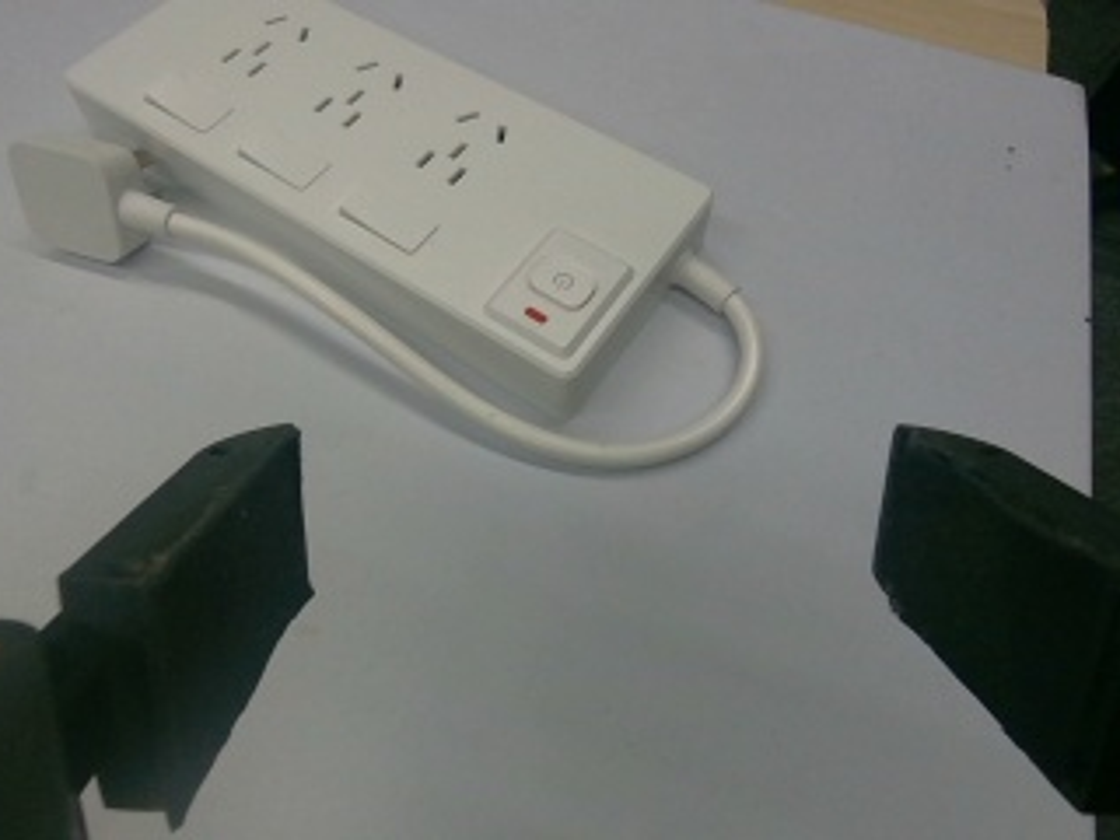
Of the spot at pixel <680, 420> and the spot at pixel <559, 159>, the spot at pixel <559, 159> is higher.
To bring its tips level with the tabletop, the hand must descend 0.10 m.
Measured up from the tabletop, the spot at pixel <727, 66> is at 0.00 m.
